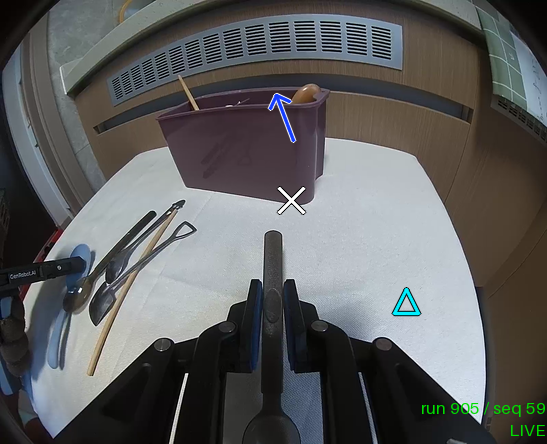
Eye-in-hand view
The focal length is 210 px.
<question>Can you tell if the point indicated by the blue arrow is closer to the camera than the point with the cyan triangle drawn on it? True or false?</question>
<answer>False</answer>
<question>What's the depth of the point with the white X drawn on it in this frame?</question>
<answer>212 mm</answer>
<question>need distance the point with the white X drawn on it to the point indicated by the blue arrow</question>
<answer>122 mm</answer>
